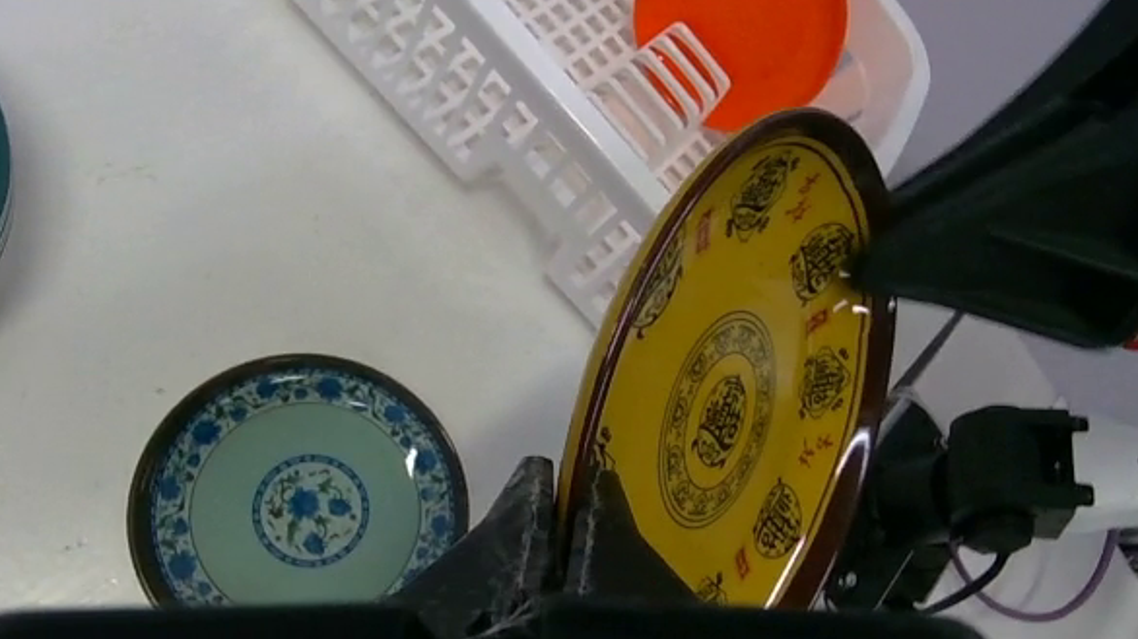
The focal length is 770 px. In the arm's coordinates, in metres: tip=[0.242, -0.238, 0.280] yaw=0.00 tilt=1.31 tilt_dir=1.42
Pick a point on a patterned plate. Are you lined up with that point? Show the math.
Patterned plate: at (733, 389)
Spot straight below the gripper: (307, 609)
Offset right in the image ≈ 0.051 m
Offset up in the image ≈ 0.035 m
Image right, in the arm's axes = (cos(yaw), sin(yaw)) = (cos(0.00), sin(0.00)) = (1.000, 0.000)
Image up, in the arm's axes = (-sin(yaw), cos(yaw)) = (0.000, 1.000)
Move = offset right × image right + offset up × image up = 0.051 × (1.000, 0.000) + 0.035 × (0.000, 1.000) = (0.051, 0.035) m
Target = tip + move = (0.242, -0.238) + (0.051, 0.035) = (0.293, -0.203) m
Distance to move = √(0.051² + 0.035²) = 0.062 m
Lined up (within 0.02 m)? 0.062 ≥ 0.02, so no
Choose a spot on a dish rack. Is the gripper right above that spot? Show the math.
Dish rack: at (492, 30)
Spot straight below the gripper: (307, 609)
Offset right in the image ≈ 0.013 m
Offset up in the image ≈ 0.234 m
Image right, in the arm's axes = (cos(yaw), sin(yaw)) = (cos(0.00), sin(0.00)) = (1.000, 0.000)
Image up, in the arm's axes = (-sin(yaw), cos(yaw)) = (0.000, 1.000)
Move = offset right × image right + offset up × image up = 0.013 × (1.000, 0.000) + 0.234 × (0.000, 1.000) = (0.013, 0.234) m
Target = tip + move = (0.242, -0.238) + (0.013, 0.234) = (0.255, -0.004) m
Distance to move = √(0.013² + 0.234²) = 0.234 m
Lined up (within 0.02 m)? 0.234 ≥ 0.02, so no
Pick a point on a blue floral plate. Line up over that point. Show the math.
Blue floral plate: at (301, 482)
Spot straight below the gripper: (307, 609)
Offset right in the image ≈ -0.015 m
Offset up in the image ≈ 0.056 m
Image right, in the arm's axes = (cos(yaw), sin(yaw)) = (cos(0.00), sin(0.00)) = (1.000, 0.000)
Image up, in the arm's axes = (-sin(yaw), cos(yaw)) = (0.000, 1.000)
Move = offset right × image right + offset up × image up = -0.015 × (1.000, 0.000) + 0.056 × (0.000, 1.000) = (-0.015, 0.056) m
Target = tip + move = (0.242, -0.238) + (-0.015, 0.056) = (0.227, -0.182) m
Distance to move = √((-0.015)² + 0.056²) = 0.058 m
Already lined up (within 0.02 m)? 0.058 ≥ 0.02, so no
